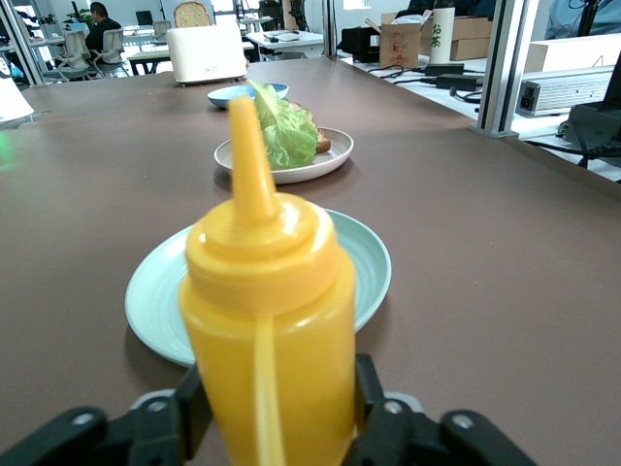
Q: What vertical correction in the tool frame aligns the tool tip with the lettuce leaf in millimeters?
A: up by 162 mm
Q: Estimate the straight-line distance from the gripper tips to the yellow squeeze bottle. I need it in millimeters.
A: approx. 97 mm
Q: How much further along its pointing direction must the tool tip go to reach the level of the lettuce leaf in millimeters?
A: approx. 387 mm
